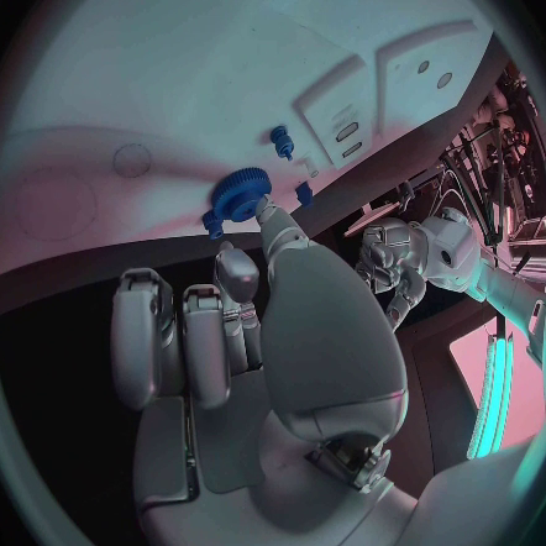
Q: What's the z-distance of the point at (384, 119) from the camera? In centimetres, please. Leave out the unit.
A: 11.4
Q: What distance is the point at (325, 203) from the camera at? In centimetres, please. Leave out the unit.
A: 33.4
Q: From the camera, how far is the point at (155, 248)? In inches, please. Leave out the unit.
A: 6.8
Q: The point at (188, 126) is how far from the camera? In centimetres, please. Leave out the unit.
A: 7.1
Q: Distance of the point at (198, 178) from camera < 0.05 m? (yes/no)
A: no
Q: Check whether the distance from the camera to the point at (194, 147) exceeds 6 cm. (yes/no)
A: yes
